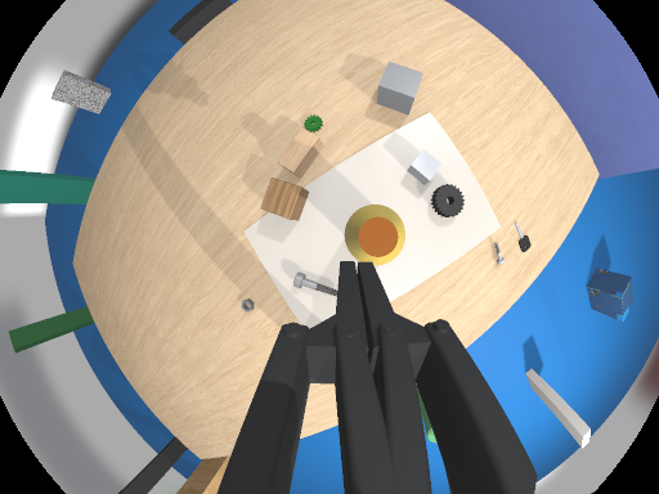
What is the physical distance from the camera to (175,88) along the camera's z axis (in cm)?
35.5

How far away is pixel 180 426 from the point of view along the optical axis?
1.499 feet

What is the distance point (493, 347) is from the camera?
89.4cm

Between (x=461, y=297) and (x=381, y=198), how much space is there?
19.9 cm

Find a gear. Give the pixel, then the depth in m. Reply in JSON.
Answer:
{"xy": [452, 198], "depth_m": 0.278}

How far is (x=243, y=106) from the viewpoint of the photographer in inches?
13.08

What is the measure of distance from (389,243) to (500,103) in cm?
37.6

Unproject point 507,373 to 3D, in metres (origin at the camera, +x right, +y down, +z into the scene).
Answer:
(1.058, 0.752, 0.884)

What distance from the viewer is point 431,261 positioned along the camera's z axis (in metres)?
0.306

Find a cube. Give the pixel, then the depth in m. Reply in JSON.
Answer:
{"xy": [285, 200], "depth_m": 0.285}

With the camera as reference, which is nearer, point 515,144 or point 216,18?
point 515,144

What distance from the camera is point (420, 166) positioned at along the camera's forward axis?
0.877 ft

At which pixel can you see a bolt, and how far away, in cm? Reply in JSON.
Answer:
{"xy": [313, 284], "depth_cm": 31.8}

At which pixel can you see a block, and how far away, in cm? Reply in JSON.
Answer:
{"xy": [424, 167], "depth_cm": 26.7}

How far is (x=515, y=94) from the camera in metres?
0.250

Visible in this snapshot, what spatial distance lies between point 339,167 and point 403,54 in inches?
10.10

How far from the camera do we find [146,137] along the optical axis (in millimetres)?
378

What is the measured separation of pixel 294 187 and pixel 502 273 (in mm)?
349

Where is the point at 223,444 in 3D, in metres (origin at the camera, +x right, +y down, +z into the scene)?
(-0.314, 0.584, 0.428)

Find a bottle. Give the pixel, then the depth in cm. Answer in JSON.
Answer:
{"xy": [375, 234], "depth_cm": 16.4}

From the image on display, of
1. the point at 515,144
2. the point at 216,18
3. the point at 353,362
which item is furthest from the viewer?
the point at 216,18

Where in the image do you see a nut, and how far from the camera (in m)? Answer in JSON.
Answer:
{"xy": [250, 302], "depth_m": 0.348}
